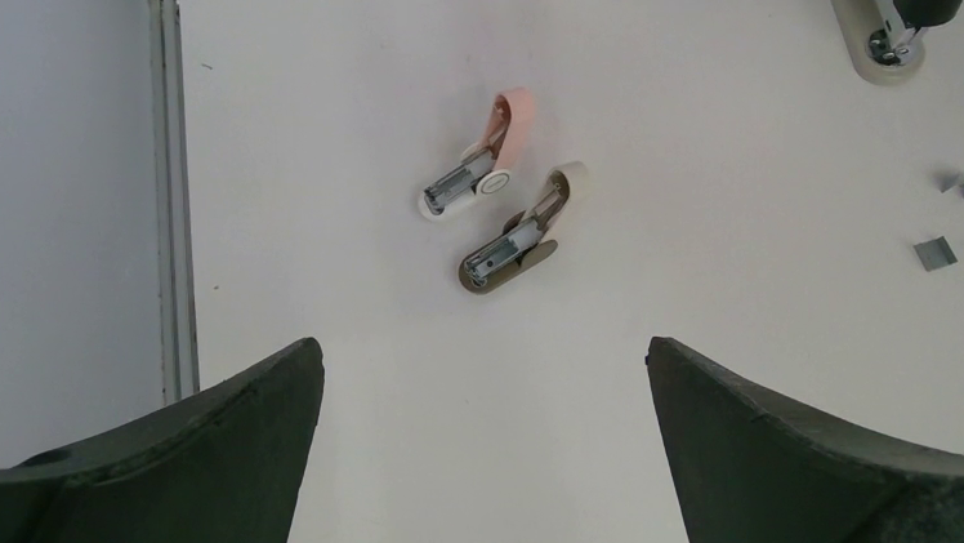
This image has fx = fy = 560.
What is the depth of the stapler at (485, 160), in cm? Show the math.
Physical span ≈ 3.5 cm
Edge pixels: (470, 148), (509, 179)
Apparent span = √((509 - 470)² + (179 - 148)²) = 50 px
Distance from the camera = focal length × physical span / apparent span = 560 × 3.5 / 50 = 39.2 cm
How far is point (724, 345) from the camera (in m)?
0.327
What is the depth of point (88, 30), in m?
0.462
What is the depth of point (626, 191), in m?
0.361
